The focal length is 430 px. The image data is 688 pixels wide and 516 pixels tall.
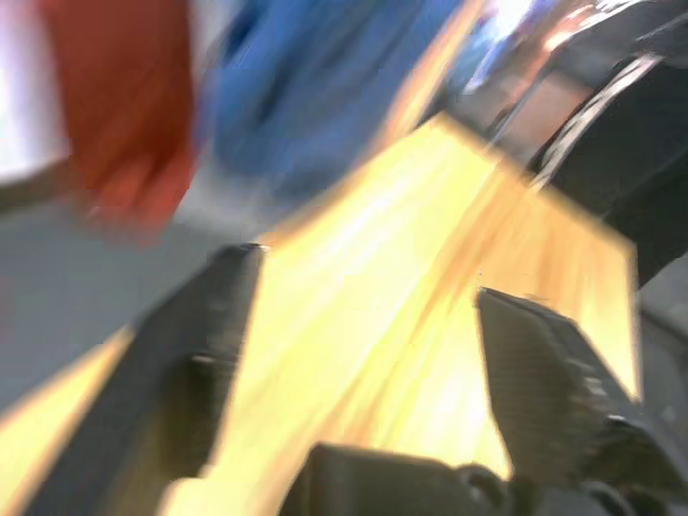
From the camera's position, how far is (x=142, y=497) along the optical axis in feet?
0.201

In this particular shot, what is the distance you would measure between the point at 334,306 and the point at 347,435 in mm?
87

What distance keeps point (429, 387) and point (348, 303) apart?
76mm

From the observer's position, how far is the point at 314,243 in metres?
0.328

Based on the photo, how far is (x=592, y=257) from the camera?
1.288 ft

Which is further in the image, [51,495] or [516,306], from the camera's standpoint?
[516,306]

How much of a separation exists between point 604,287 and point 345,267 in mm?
230

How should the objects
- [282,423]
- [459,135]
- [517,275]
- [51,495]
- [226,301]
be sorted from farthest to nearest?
[459,135] → [517,275] → [282,423] → [226,301] → [51,495]

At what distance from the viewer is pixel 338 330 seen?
0.272 meters

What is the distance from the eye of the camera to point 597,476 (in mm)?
67

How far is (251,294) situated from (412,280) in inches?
9.47

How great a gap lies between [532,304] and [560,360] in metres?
0.017

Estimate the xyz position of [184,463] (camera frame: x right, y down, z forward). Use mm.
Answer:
(-28, 37, 73)

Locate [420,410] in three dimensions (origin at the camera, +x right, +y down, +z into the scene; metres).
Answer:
(0.044, 0.090, 0.242)

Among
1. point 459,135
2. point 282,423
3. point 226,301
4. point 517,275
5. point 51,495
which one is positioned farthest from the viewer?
point 459,135

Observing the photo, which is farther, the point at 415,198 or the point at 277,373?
the point at 415,198

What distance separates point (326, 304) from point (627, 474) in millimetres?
229

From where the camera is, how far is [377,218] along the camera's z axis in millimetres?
366

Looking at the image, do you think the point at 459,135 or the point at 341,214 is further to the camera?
the point at 459,135

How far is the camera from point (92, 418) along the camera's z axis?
60mm

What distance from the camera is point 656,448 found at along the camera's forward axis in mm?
61

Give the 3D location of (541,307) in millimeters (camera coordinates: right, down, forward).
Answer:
(40, 11, 86)

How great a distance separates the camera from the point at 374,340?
0.271 m
